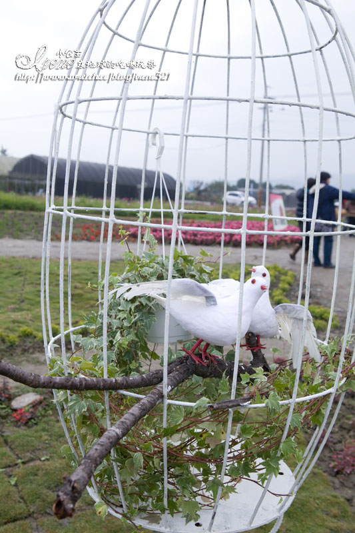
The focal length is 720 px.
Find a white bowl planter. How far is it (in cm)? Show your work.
Location: (172, 330)
Endpoints: (152, 326), (192, 336)
Size in the image = sqrt((192 - 152)**2 + (336 - 326)**2) = 41 px
Real size ~ 9.0 cm
Distance from the camera = focal length * real size / size in the image = 720 * 9.0 / 41 = 158.0 cm
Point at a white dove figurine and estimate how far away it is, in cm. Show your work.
Location: (204, 307)
Endpoints: (115, 291), (251, 315)
Size in the image = sqrt((251 - 115)**2 + (315 - 291)**2) = 138 px
Real size ~ 26.2 cm
Distance from the camera = focal length * real size / size in the image = 720 * 26.2 / 138 = 136.7 cm
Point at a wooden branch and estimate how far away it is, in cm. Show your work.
Location: (112, 440)
Endpoints: (52, 509), (188, 357)
Size in the image = sqrt((188 - 52)**2 + (509 - 357)**2) = 204 px
Real size ~ 31.5 cm
Distance from the camera = focal length * real size / size in the image = 720 * 31.5 / 204 = 111.2 cm
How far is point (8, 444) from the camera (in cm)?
200.8
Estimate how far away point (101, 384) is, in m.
1.254
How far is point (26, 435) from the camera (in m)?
2.054
